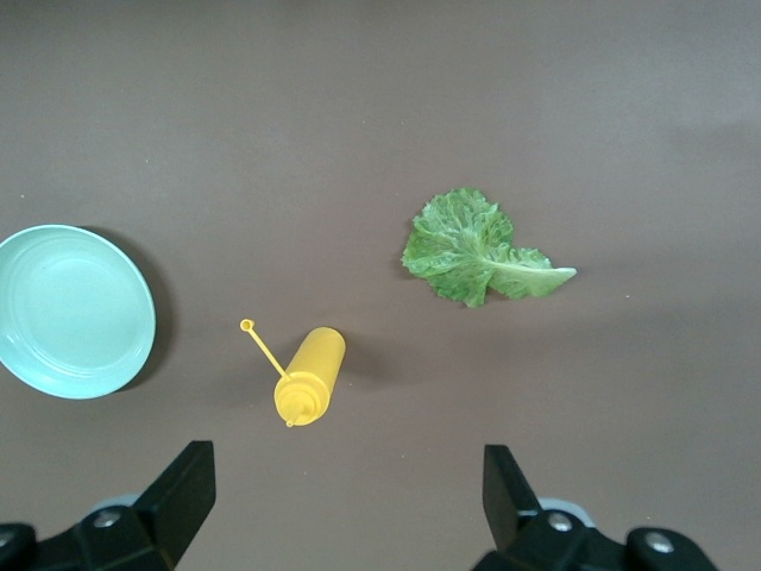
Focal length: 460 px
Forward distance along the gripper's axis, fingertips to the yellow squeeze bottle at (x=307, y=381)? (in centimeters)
Approx. 21.9 cm
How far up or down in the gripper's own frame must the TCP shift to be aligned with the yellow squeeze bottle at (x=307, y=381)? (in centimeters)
Down 4.5 cm
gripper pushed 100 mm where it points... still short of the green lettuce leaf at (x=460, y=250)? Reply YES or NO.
YES
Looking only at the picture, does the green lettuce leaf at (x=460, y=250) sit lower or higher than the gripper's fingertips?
Higher
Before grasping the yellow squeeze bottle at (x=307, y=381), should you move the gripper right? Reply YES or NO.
NO
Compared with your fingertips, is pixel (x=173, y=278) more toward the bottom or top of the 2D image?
Top
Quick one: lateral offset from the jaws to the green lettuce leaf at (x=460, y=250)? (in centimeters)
Right 9.5 cm
